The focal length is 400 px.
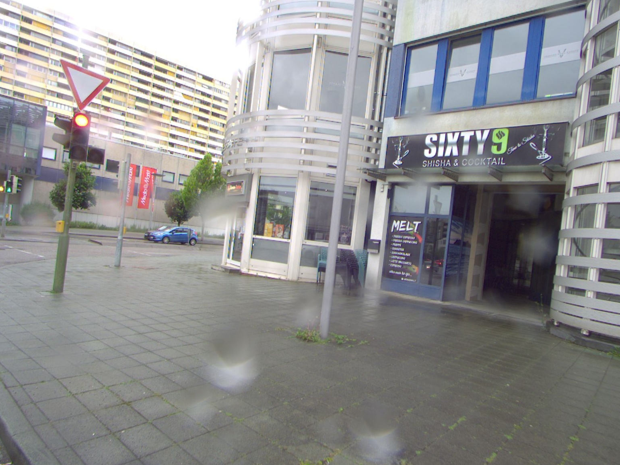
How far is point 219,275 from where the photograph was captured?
12.7 meters

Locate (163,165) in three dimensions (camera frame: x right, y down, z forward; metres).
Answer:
(-20.70, -9.05, 57.22)

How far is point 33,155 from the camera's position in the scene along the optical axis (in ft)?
137

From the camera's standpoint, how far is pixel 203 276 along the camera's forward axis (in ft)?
38.0

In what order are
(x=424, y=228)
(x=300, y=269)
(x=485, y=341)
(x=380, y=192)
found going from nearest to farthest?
(x=485, y=341) → (x=424, y=228) → (x=380, y=192) → (x=300, y=269)

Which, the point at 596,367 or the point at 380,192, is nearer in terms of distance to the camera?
the point at 596,367

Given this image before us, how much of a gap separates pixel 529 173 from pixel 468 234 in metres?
2.79

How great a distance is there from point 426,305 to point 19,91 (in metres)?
9.12

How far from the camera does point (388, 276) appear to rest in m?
11.6

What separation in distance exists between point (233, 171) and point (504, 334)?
35.1ft

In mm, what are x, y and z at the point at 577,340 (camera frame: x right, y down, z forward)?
(4585, 1769, 6605)

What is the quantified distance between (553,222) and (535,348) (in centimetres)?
1261

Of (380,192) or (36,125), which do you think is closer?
(380,192)

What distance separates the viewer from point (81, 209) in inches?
2009

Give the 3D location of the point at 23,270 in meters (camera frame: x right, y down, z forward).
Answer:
(-6.88, 0.87, 9.70)

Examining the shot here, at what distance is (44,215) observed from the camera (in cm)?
4252

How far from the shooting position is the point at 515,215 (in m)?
16.6

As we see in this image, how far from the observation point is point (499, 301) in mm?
12700

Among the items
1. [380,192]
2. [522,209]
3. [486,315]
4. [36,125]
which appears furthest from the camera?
[36,125]

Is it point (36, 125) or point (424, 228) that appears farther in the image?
point (36, 125)

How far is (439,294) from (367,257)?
2.50 meters

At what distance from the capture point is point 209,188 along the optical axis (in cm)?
4322

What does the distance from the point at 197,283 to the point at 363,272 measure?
4716 millimetres
